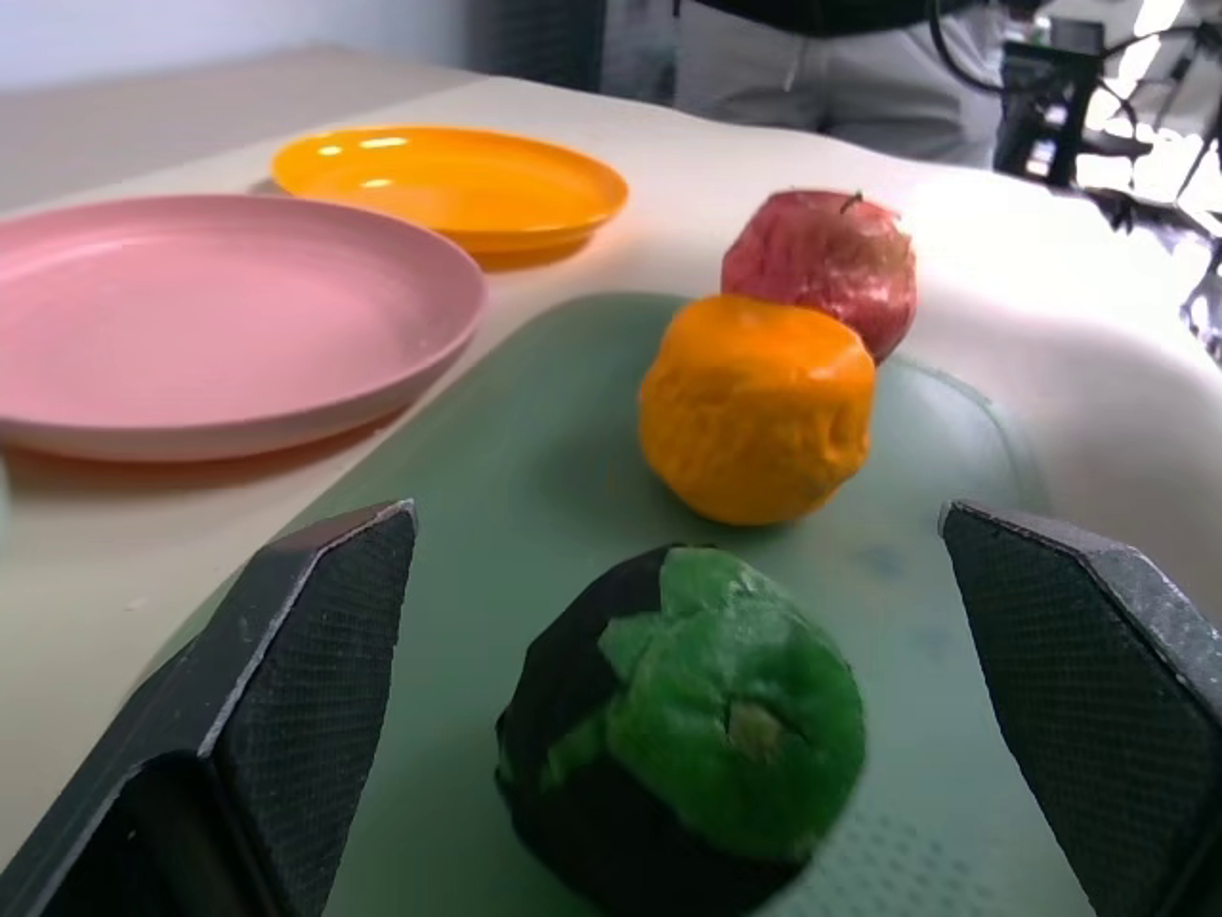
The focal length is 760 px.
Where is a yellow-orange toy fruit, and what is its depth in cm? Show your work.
Pixel: (757, 392)
Endpoints: (642, 392), (867, 435)
Size in the image = √((867 − 642)² + (435 − 392)²) = 229 px
Actual size ≈ 6.4 cm
Depth = focal length × actual size ÷ size in the image = 760 × 6.4 ÷ 229 = 21.2 cm
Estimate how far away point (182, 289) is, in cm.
30.0
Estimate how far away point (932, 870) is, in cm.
14.8
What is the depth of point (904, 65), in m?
0.807
